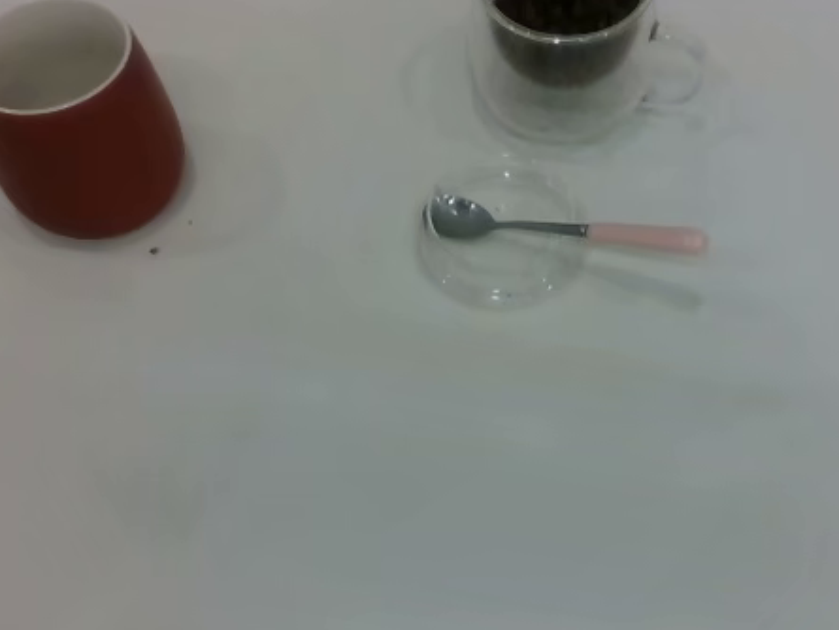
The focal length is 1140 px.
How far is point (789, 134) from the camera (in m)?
0.601
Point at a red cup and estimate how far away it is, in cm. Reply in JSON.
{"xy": [76, 132], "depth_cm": 51.9}
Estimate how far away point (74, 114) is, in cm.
51.1
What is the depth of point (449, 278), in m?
0.562
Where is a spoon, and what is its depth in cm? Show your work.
Location: (460, 219)
Edge pixels: (429, 213), (702, 252)
Apparent size = √((702 - 429)² + (252 - 213)²) = 276 px
Real size ≈ 13.7 cm
Depth = focal length × real size / apparent size = 1140 × 13.7 / 276 = 56.6 cm
